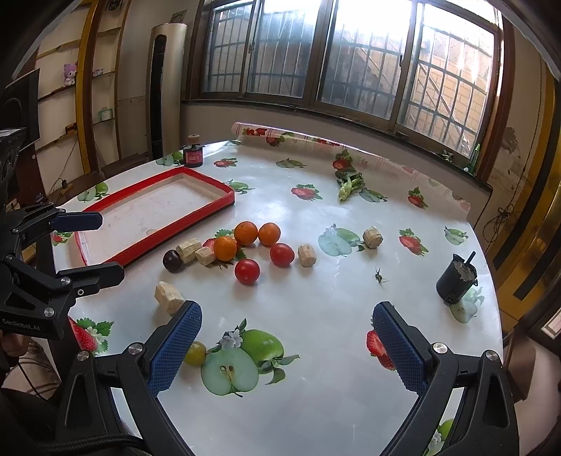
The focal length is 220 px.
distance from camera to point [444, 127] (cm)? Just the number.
101.9
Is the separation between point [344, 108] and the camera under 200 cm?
yes
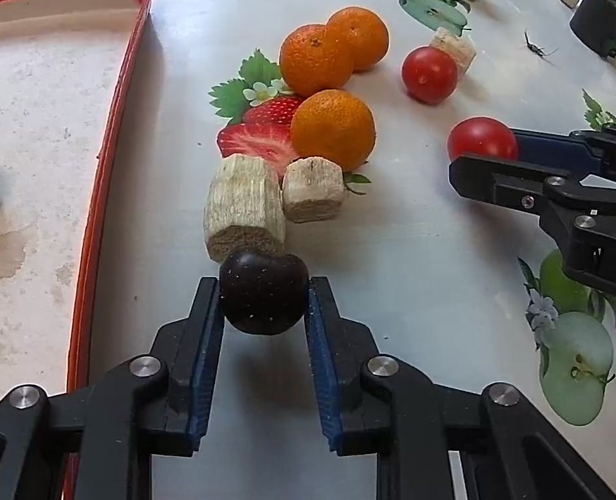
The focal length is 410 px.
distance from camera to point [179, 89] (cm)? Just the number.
17.8
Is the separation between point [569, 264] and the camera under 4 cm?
no
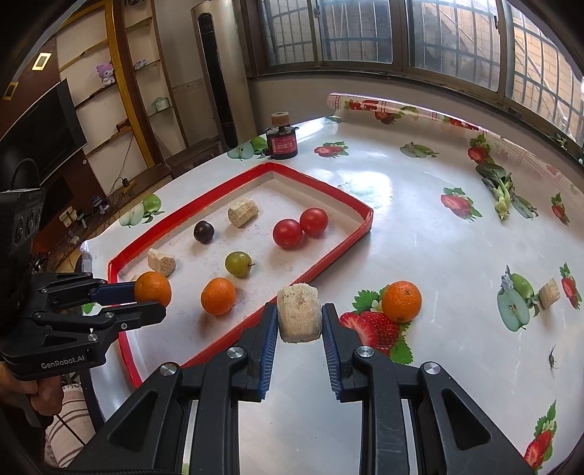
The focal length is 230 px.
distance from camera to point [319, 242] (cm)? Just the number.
25.0
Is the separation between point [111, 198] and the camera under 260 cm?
yes
